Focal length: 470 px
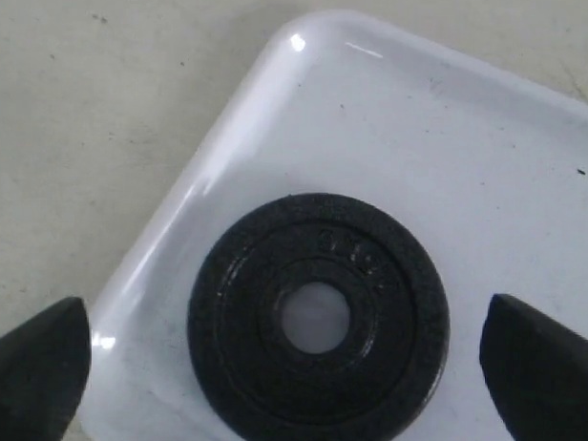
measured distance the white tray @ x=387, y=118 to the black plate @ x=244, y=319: 0.09 m
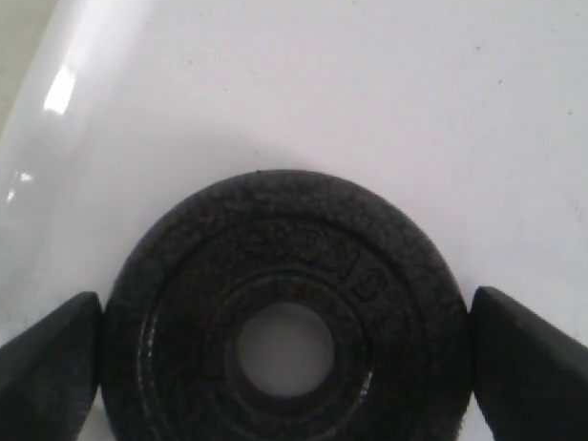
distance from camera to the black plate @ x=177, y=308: 0.10 m
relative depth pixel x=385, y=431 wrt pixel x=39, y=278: -0.02 m
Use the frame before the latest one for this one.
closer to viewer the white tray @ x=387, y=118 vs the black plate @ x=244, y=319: the black plate
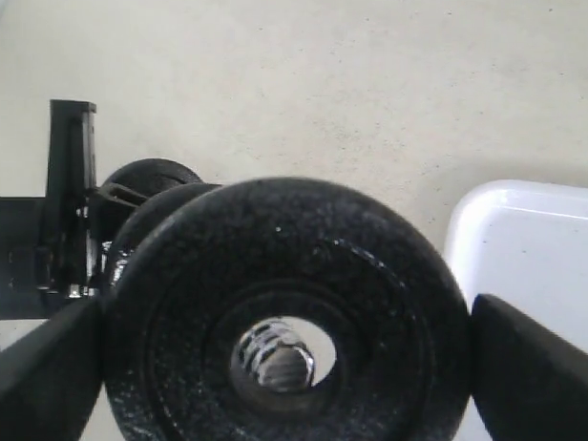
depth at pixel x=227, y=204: 0.09 m
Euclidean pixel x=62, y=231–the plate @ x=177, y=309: 0.14 m
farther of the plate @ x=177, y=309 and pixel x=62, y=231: pixel x=62, y=231
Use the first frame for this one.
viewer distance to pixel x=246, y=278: 0.16 m
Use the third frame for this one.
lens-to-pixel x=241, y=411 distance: 0.07 m
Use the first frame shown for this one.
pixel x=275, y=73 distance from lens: 0.19 m
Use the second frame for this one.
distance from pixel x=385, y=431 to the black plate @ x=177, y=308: 0.05 m
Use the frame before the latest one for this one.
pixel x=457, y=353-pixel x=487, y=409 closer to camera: pixel x=487, y=409
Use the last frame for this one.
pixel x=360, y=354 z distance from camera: 0.10 m
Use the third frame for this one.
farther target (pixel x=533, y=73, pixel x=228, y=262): pixel x=533, y=73
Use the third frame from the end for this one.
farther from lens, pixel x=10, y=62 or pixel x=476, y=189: pixel x=10, y=62
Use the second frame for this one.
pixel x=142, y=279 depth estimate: 0.10 m
